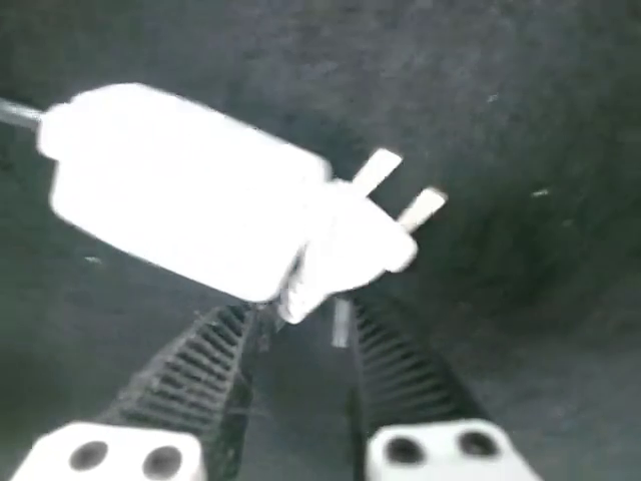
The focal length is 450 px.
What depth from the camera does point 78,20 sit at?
8.8cm

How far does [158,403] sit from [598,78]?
105 millimetres

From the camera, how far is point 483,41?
86mm

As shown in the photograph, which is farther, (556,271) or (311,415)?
(311,415)

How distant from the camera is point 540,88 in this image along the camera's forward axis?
8.9 cm

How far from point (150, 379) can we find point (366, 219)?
5.4 cm

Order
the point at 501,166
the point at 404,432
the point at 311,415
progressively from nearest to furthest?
the point at 404,432 < the point at 501,166 < the point at 311,415

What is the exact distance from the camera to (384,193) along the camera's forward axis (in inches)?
4.00

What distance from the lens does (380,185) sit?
10.1 cm

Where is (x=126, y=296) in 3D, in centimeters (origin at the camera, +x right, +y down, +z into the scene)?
(-4.9, 1.6, 11.9)

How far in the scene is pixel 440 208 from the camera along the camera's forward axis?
0.102 m

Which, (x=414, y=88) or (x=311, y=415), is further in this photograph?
(x=311, y=415)

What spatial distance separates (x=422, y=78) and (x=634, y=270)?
0.069 meters

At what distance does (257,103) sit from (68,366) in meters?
0.095

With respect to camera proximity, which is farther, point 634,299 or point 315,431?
point 315,431

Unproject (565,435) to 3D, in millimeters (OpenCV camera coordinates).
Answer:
(73, 59, 134)

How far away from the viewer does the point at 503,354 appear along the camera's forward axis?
12.1 centimetres

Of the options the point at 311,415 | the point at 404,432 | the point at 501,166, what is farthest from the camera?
the point at 311,415

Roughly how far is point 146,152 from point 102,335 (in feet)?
0.210

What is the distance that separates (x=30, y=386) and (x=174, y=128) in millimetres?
100

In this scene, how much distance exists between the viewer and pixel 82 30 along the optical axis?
89mm

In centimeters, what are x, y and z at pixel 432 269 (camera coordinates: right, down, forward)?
(2.8, 0.9, 11.0)

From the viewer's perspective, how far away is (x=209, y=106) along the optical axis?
3.71 inches
